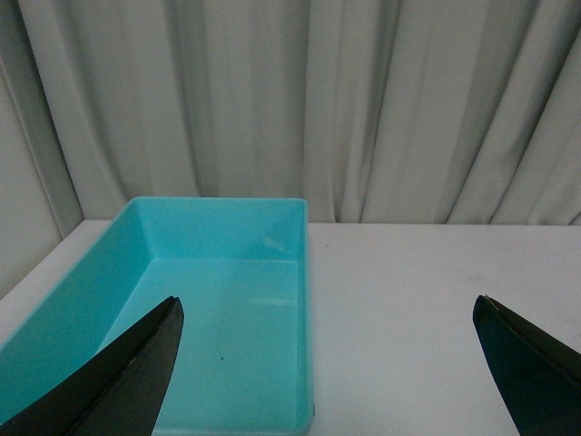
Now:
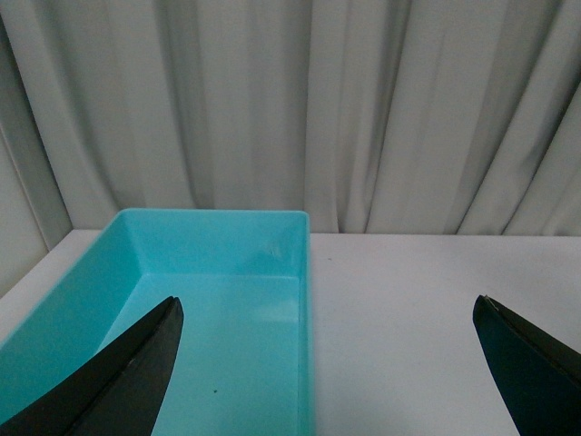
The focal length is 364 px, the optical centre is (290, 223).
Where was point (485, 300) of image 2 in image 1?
on the gripper
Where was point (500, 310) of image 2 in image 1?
on the gripper
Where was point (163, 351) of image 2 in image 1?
on the gripper
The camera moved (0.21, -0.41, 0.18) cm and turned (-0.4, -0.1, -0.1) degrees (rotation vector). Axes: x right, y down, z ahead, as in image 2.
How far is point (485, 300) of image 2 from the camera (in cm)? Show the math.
Match in image 1: it moves with the camera, so can't triangulate
Depth by eye ≈ 9.8 cm
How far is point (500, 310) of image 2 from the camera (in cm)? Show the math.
Match in image 1: it moves with the camera, so can't triangulate
Depth by eye ≈ 9.1 cm
